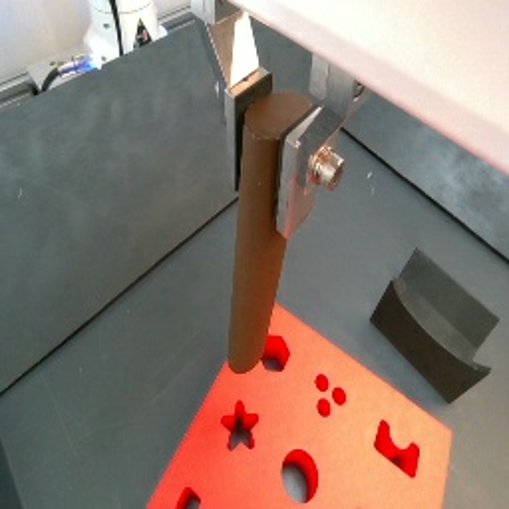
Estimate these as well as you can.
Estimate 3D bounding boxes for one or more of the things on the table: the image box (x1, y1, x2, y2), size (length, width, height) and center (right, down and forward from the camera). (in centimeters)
- black curved block: [372, 251, 499, 402], [11.8, 10.8, 6.4], [23.7, 6.0, 40.6] cm

